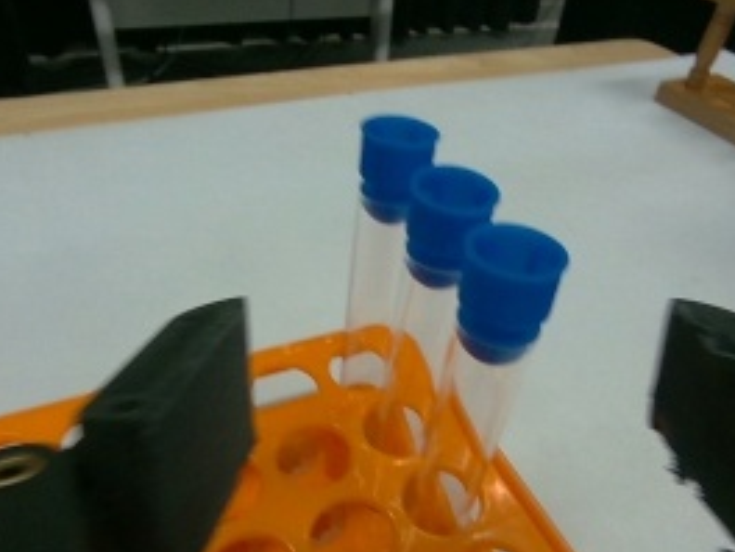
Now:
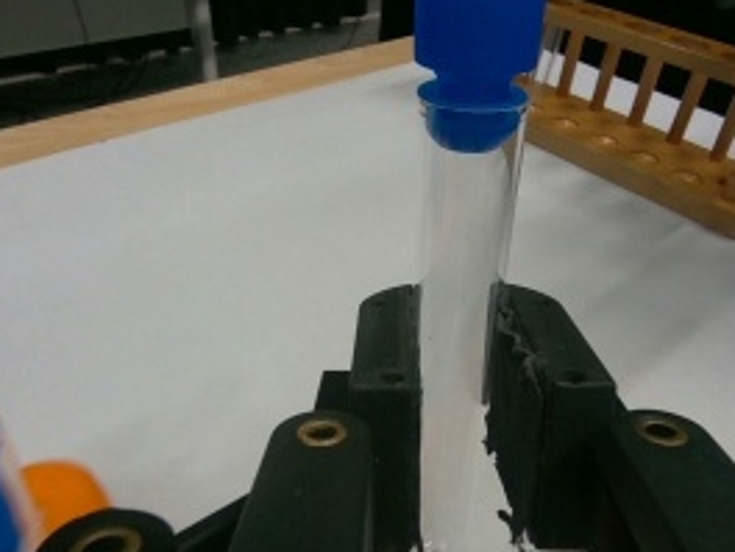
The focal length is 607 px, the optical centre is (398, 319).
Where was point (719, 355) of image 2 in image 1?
out of view
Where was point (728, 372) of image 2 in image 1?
out of view
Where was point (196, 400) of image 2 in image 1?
hidden
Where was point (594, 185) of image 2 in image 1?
out of view
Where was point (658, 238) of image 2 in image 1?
out of view
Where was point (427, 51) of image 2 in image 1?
on the gripper
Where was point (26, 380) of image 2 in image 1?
[304, 276]
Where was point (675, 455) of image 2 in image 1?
on the gripper
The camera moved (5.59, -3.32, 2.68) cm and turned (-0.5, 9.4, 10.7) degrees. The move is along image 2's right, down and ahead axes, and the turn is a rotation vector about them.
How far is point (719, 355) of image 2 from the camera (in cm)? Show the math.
Match in image 1: out of view, so can't triangulate
Estimated depth: about 27.2 cm
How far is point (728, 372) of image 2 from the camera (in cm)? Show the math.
Match in image 1: out of view, so can't triangulate
Estimated depth: about 26.4 cm
